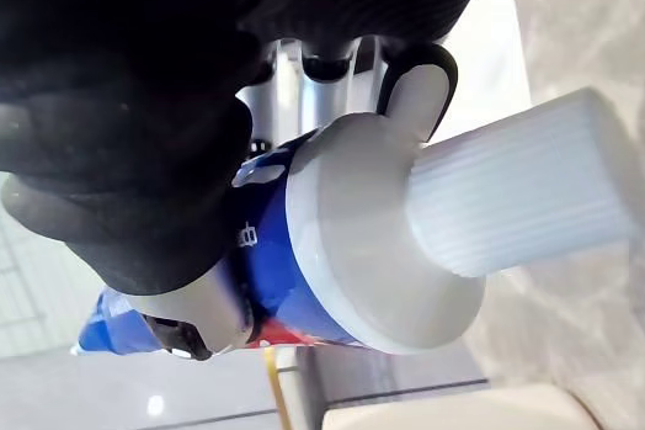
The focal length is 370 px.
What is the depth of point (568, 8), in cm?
11.3
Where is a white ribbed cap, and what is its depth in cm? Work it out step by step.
Position in the image: (542, 184)
Endpoints: (500, 121), (545, 256)
Size in the image = sqrt((545 - 500)**2 + (256 - 121)**2) = 142 px
Actual size ~ 2.6 cm
Distance = focal length * actual size / size in the image = 370 * 2.6 / 142 = 6.8 cm
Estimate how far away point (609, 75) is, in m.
0.10
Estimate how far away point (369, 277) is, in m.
0.07
